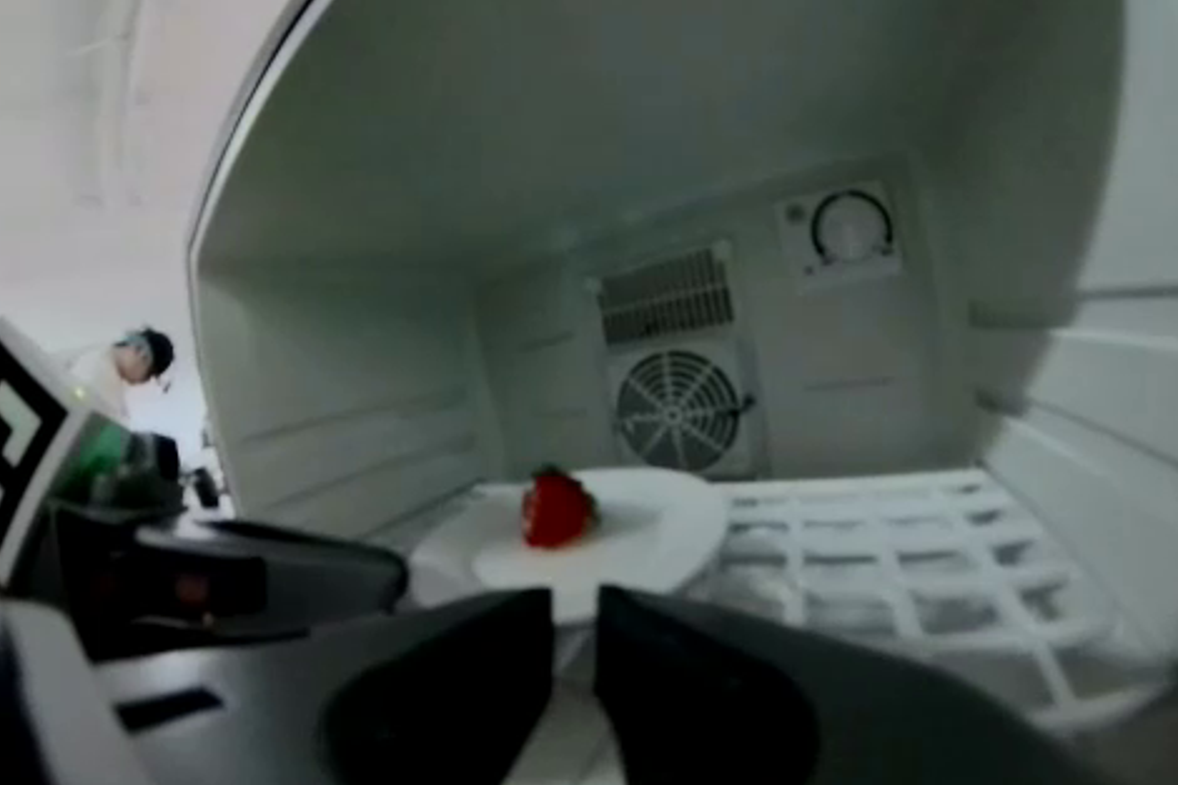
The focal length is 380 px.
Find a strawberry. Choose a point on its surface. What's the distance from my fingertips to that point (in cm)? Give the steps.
Where the fingertips would meet: pixel (547, 587), depth ≈ 10.7 cm
Strawberry: pixel (557, 510), depth ≈ 18.2 cm
Forward = object depth - fingertip depth = 18.2 - 10.7 = 7.5 cm
Right of the fingertips ≈ 0.1 cm
Down from the fingertips ≈ -0.3 cm
Total distance = √(forward² + right² + down²) = √(7.5² + 0.1² + (-0.3)²) = 7.5 cm
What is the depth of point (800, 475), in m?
0.22
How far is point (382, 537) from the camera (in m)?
0.24
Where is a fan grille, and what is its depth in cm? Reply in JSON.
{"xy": [675, 407], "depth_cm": 24.2}
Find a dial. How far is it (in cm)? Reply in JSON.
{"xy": [853, 231], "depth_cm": 17.6}
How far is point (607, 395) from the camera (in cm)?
27.6
